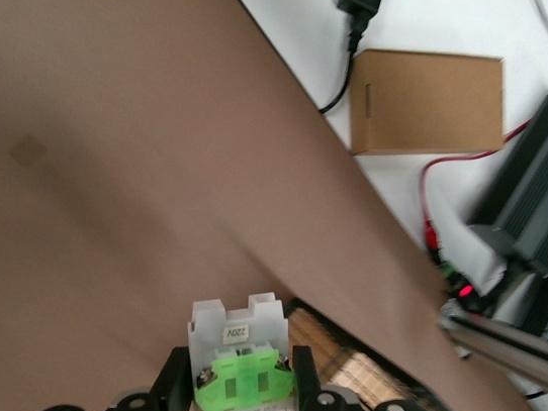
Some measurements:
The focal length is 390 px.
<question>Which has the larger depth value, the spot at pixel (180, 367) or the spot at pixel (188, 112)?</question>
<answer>the spot at pixel (188, 112)</answer>
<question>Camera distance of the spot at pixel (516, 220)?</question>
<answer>51.0 cm</answer>
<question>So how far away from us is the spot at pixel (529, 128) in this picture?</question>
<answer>56.4 cm</answer>
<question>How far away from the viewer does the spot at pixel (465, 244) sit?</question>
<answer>55.6 cm</answer>
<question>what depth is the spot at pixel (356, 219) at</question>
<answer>50.3 cm</answer>
